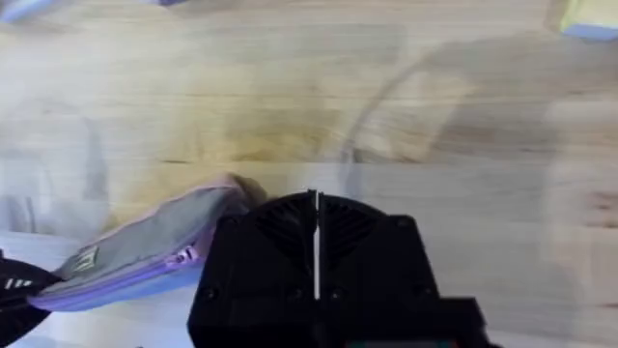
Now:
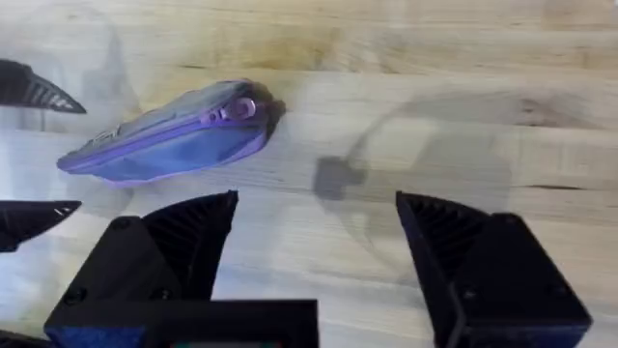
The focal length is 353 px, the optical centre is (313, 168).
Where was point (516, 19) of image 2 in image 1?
[575, 86]
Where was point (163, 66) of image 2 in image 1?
[144, 161]
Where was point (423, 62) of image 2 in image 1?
[449, 147]
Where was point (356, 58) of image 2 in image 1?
[362, 145]
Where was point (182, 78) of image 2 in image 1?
[165, 175]
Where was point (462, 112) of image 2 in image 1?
[506, 210]
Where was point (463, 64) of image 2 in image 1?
[503, 148]
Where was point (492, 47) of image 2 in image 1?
[544, 125]
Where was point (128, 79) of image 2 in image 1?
[111, 177]
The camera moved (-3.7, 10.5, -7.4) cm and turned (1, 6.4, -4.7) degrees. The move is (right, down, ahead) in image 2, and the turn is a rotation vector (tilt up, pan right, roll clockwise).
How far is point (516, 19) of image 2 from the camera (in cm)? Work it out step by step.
Same point in image 1: (575, 86)
Lens distortion: small
Without the rotation = (575, 86) rotated by (-1, -6.4, 4.7) degrees = (523, 117)
Shift in y = 117 - 19 = 98 px
Pixels from centre = 117 - 168 = -51 px
Depth = (focal length · move down - pixels from centre · move ahead) / shift = (353 · 10.5 - (-51) · (-7.4)) / 98 = (3706.5 - 377.4) / 98 = 3329.1 / 98 = 34.0 cm
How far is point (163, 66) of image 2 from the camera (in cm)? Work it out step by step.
Same point in image 1: (144, 161)
Lens distortion: small
Without the rotation = (144, 161) rotated by (-1, -6.4, 4.7) degrees = (94, 151)
Shift in y = 151 - 66 = 85 px
Pixels from centre = 151 - 168 = -17 px
Depth = (focal length · move down - pixels from centre · move ahead) / shift = (353 · 10.5 - (-17) · (-7.4)) / 85 = (3706.5 - 125.8) / 85 = 3580.7 / 85 = 42.1 cm
